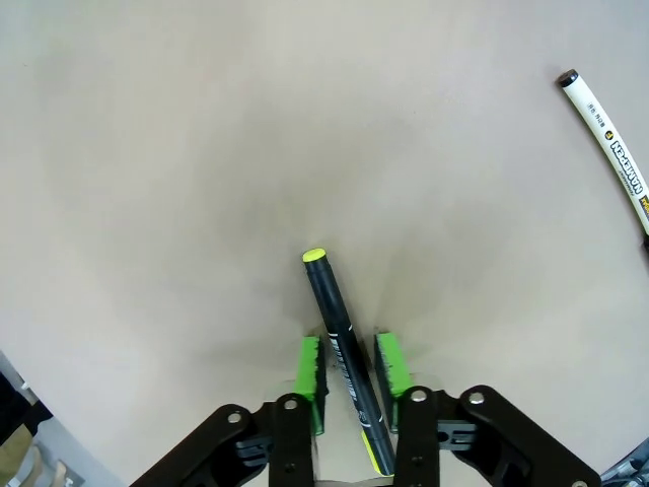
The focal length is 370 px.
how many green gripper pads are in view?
There are two green gripper pads.

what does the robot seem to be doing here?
It looks like it's picking up or putting down the black marker.

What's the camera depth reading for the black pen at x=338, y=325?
14.5 cm.

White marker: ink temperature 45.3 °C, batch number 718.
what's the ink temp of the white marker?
45.3 °C

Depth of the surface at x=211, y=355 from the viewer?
16.7 cm.

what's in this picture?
A black gripper with green pads is around a black marker with a yellow end on a pale surface, with a white marker off to the right.

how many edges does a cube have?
12 edges

